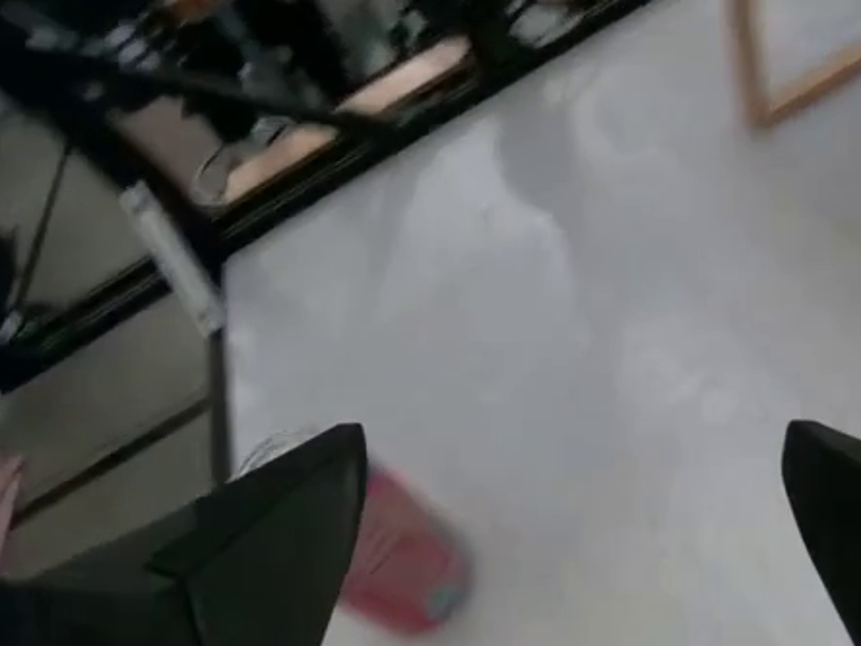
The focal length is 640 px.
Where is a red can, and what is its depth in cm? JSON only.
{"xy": [394, 553], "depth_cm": 28.2}
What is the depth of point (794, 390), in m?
0.336
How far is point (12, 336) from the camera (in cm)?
67.2
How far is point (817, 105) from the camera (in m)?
0.461
